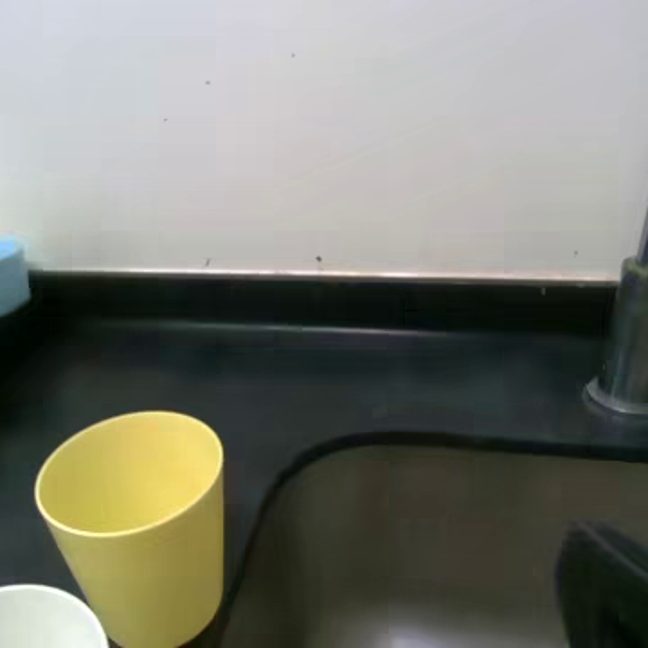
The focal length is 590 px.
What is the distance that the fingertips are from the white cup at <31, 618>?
Around 217mm.
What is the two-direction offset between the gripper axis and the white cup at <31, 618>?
109mm left; 161mm down.
